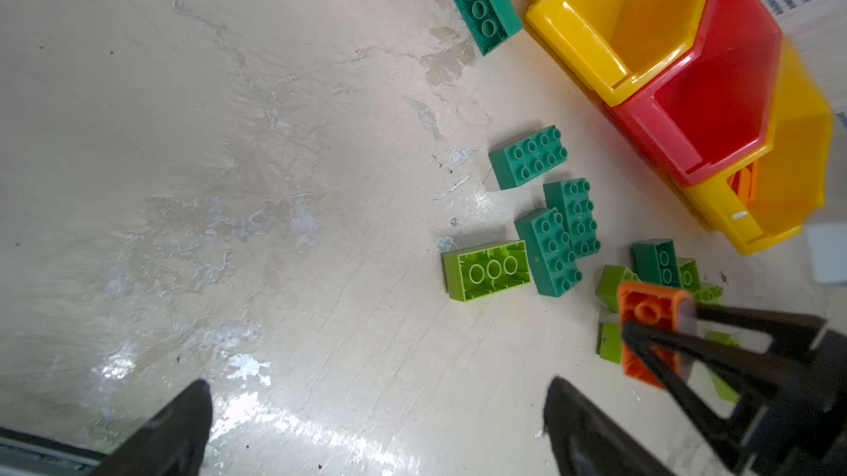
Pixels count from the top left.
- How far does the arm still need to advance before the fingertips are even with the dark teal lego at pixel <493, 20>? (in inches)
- 9.6 inches
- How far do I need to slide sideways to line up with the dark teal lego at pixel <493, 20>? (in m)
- right 0.097 metres
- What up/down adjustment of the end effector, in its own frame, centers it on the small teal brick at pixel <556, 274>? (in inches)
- down 3.5 inches
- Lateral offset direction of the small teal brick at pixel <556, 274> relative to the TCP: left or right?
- right
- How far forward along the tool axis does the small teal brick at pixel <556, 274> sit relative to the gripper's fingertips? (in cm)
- 15.9 centimetres
